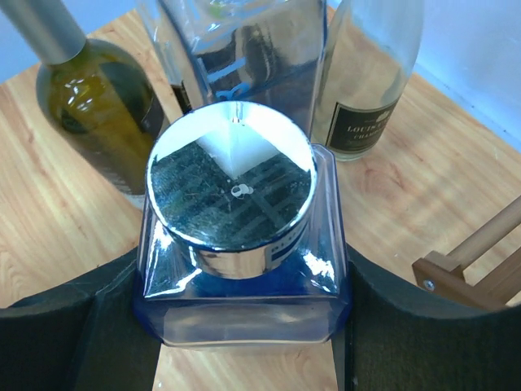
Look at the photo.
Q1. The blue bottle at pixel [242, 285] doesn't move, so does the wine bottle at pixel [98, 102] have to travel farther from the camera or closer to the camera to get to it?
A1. closer

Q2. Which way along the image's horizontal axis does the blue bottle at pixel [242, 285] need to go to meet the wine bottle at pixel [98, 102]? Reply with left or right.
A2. left

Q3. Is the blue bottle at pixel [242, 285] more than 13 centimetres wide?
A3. No.

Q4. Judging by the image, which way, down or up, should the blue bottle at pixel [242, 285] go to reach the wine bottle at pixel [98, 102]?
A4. up

